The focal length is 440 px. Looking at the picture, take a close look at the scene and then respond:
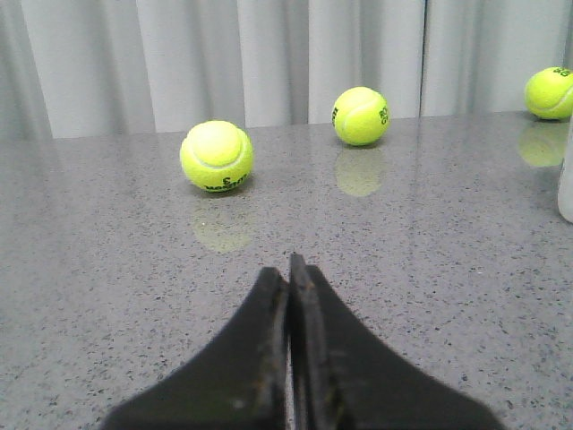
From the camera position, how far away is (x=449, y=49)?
24.37 inches

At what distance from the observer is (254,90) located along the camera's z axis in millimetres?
643

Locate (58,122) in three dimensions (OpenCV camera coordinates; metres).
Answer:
(-0.343, -0.109, 0.664)

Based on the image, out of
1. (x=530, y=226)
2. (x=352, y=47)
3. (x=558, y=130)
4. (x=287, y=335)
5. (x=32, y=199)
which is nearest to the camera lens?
(x=287, y=335)

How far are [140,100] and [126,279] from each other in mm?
428

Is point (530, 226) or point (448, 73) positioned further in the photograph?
point (448, 73)

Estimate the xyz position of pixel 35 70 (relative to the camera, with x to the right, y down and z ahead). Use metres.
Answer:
(-0.364, -0.180, 0.640)

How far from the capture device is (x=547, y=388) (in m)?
0.19

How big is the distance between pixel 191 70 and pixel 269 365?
616 millimetres

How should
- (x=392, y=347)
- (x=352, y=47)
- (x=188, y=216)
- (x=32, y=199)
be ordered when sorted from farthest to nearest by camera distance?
(x=352, y=47) > (x=32, y=199) > (x=188, y=216) > (x=392, y=347)

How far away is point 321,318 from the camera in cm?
8.8

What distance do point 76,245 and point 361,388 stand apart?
1.107 ft

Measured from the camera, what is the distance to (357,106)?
0.51 meters

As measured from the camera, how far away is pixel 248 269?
298 mm

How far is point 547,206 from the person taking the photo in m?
0.35

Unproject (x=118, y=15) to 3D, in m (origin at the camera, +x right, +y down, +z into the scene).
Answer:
(-0.233, -0.248, 0.612)

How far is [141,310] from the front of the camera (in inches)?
10.43

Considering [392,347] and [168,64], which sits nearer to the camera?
[392,347]

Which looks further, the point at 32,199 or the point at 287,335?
the point at 32,199

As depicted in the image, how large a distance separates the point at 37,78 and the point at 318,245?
55.0 centimetres

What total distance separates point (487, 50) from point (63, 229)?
1.968 ft

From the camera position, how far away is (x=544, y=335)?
0.718ft

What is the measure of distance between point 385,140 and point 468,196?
191 mm
